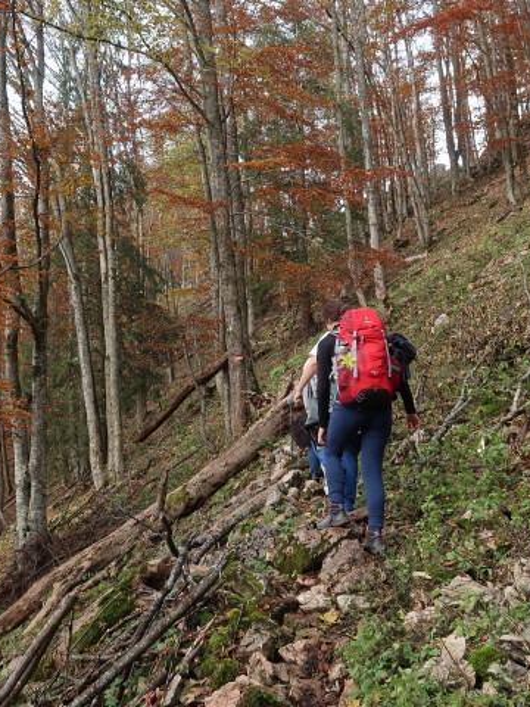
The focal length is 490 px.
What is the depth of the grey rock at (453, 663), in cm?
251.2
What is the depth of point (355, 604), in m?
3.393
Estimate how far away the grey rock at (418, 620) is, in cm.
297.5
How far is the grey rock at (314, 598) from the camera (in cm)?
360.2
